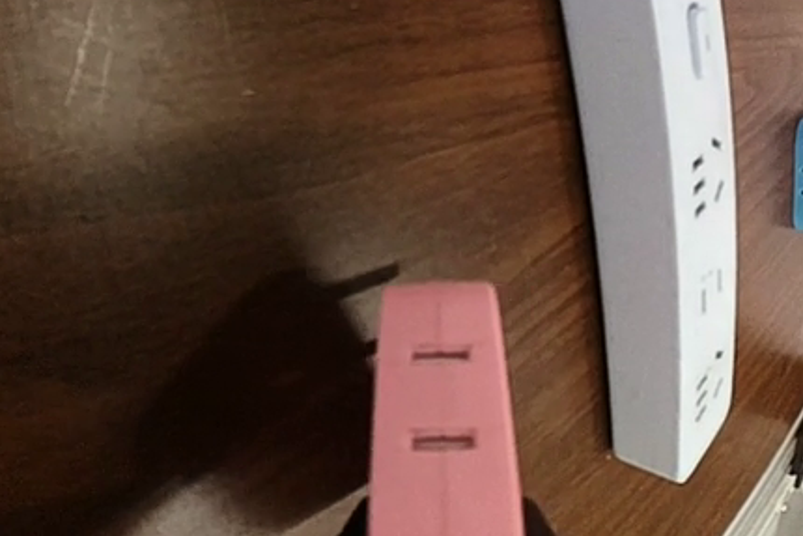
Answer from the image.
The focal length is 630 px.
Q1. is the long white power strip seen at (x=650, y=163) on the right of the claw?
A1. Yes.

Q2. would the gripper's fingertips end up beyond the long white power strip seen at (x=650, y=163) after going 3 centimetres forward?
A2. No.

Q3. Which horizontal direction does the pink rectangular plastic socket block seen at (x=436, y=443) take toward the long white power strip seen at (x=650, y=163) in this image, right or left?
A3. Right.

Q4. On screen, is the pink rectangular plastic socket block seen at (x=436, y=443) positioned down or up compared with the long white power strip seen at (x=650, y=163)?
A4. Down.

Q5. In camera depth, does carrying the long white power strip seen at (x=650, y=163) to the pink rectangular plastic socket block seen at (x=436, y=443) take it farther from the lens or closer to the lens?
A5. Closer.

